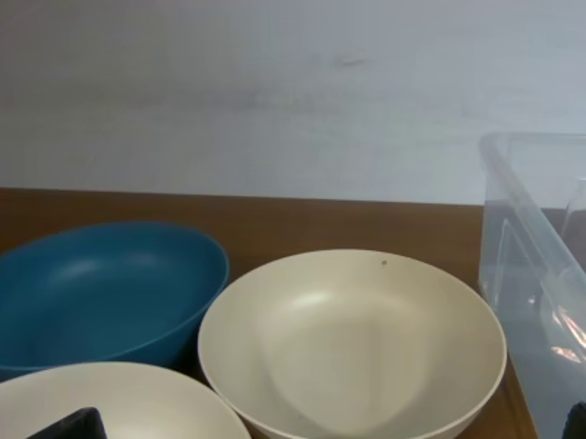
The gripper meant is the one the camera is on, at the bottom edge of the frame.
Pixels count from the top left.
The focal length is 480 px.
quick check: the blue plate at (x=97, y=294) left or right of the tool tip Confirmed: left.
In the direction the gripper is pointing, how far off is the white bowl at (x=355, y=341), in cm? 23.9 cm.
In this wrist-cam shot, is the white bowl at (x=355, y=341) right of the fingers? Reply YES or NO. YES
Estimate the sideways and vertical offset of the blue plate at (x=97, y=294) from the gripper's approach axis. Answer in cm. The alignment correction needed for the blue plate at (x=97, y=294) in gripper coordinates is 22.0 cm to the left and 14.0 cm down.
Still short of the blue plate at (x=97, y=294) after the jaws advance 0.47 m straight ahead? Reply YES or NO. NO
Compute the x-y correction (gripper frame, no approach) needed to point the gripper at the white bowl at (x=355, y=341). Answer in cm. You'd move 1.1 cm to the right and 14.7 cm down.
